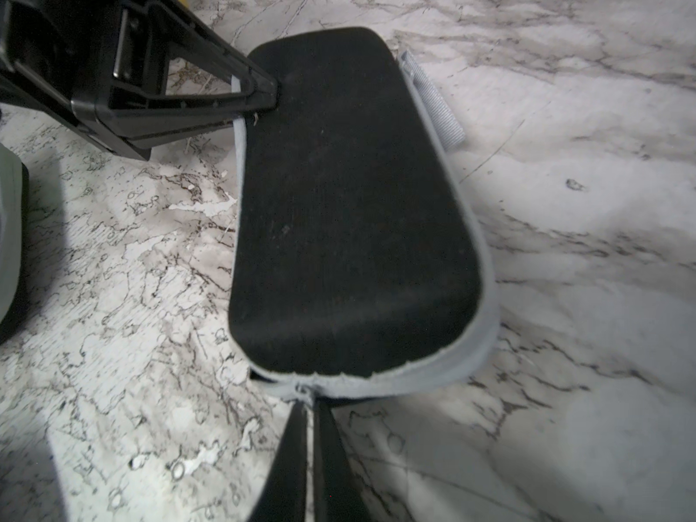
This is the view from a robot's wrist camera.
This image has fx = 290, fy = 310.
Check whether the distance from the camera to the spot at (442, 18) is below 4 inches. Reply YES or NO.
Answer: NO
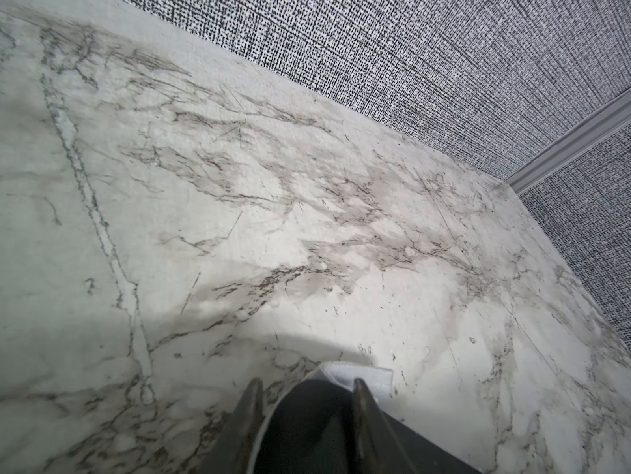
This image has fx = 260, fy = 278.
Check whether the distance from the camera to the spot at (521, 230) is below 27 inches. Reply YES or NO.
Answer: YES
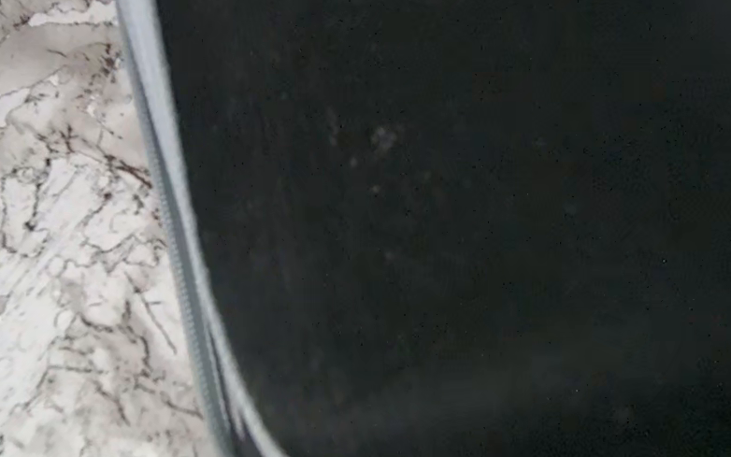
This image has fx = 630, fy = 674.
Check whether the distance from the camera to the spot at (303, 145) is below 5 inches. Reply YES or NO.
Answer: YES
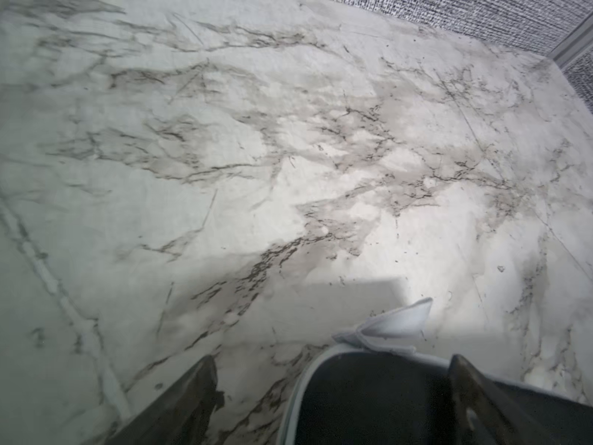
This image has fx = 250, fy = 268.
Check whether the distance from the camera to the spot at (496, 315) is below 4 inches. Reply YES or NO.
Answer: NO
